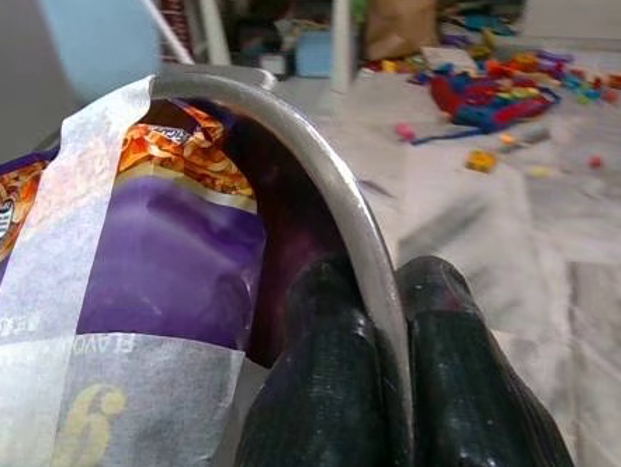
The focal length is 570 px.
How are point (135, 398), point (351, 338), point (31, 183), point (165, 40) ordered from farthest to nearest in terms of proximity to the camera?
point (165, 40) > point (31, 183) > point (135, 398) > point (351, 338)

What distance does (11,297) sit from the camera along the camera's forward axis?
0.110 metres

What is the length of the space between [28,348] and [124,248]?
0.078 ft

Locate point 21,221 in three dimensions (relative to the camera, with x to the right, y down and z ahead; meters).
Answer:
(-0.062, -0.002, 0.125)

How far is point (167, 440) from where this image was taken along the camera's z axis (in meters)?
0.093

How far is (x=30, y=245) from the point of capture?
116mm

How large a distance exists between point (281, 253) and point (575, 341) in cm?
103.4

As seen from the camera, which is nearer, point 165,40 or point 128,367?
point 128,367

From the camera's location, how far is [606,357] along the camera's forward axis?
0.978 meters

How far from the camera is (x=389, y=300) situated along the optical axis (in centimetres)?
7.4

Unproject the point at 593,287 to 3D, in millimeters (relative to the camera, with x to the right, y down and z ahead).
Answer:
(562, 108, 1112)

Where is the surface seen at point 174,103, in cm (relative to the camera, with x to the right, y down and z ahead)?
(-2.8, -2.7, 12.2)

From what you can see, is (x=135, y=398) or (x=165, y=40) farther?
(x=165, y=40)

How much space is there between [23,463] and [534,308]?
1098 mm

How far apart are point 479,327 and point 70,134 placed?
103 millimetres

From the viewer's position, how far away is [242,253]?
0.114 metres

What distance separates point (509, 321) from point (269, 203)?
1022 mm

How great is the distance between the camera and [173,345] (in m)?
0.098

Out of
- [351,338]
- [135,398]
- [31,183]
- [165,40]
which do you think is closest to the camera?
[351,338]

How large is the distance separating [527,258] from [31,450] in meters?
1.203

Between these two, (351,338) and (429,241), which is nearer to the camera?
(351,338)

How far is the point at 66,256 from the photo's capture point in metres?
0.109

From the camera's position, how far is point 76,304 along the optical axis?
0.334ft
